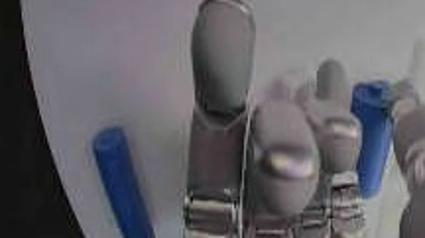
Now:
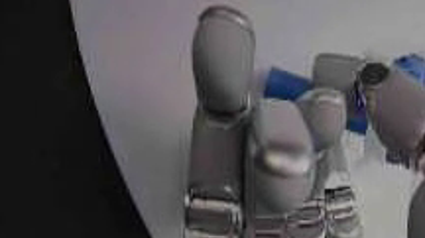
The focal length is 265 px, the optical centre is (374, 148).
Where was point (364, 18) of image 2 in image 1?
[332, 38]
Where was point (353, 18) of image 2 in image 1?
[318, 37]
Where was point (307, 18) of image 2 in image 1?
[266, 32]
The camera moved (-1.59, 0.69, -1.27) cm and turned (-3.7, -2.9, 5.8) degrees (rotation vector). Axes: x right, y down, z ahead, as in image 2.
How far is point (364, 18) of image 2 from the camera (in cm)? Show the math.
In image 1: (332, 38)
Lens distortion: too large to triangulate
Depth ≈ 15.4 cm
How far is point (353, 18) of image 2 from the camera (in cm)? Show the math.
In image 1: (318, 37)
Lens distortion: too large to triangulate
Depth ≈ 14.8 cm
